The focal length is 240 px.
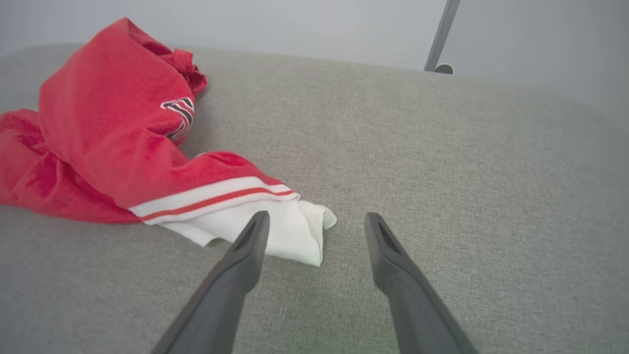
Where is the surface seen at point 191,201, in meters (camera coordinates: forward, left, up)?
(0.145, 0.073, -0.015)

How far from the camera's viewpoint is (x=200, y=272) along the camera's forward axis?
0.550 ft

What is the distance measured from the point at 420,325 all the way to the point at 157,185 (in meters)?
0.150

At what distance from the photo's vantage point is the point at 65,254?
0.577 feet

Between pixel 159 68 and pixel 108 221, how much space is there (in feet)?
0.435

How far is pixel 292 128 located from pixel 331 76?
0.117m

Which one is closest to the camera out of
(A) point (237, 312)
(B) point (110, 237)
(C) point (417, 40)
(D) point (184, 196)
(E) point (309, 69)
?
(A) point (237, 312)

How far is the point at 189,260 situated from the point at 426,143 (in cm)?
23.1

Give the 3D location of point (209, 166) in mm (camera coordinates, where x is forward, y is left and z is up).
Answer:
(143, 61, 6)

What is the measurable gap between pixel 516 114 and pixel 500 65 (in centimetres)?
38.9

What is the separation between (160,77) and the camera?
0.203 meters

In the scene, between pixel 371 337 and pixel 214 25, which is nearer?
pixel 371 337

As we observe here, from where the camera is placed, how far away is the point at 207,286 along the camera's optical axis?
6.7 centimetres

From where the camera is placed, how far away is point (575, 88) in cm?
55.0

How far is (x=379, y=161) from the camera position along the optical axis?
8.73 inches

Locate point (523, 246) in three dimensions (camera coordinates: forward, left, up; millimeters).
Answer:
(178, -159, -53)

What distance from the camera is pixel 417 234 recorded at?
0.594 ft

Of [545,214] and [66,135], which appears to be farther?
[545,214]

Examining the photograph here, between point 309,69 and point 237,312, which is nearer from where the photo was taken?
point 237,312

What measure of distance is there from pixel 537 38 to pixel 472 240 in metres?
0.592

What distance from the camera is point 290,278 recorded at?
0.539ft

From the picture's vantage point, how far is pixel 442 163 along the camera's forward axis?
223 mm

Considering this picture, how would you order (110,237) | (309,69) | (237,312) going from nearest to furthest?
(237,312), (110,237), (309,69)
